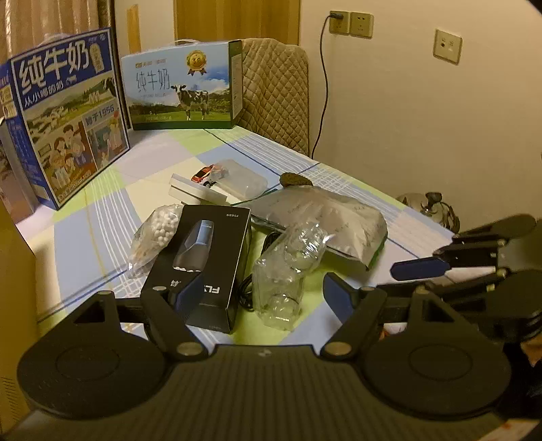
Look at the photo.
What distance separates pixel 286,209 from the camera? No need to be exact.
about 29 cm
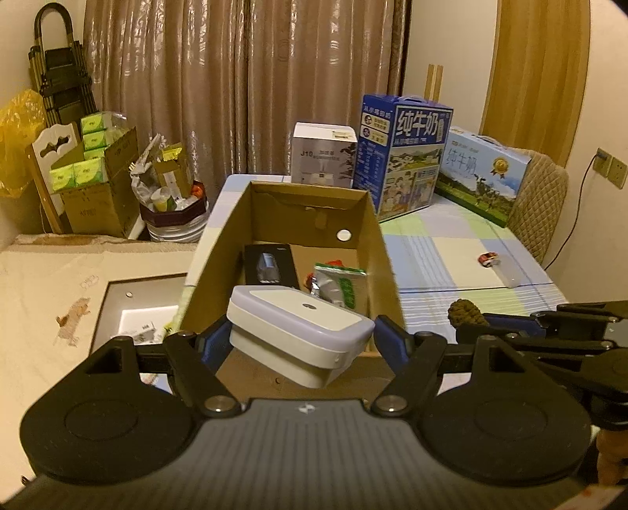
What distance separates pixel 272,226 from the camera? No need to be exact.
about 56 cm
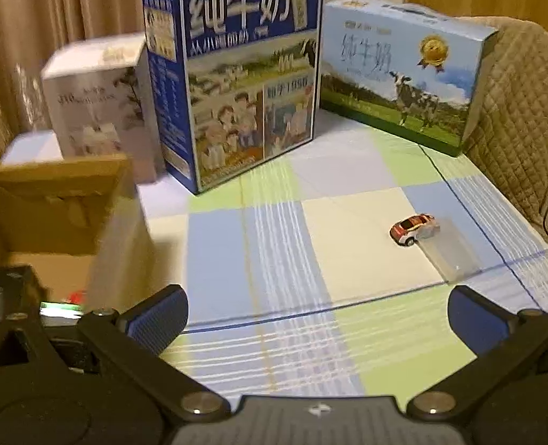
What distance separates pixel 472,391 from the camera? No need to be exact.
about 6 cm
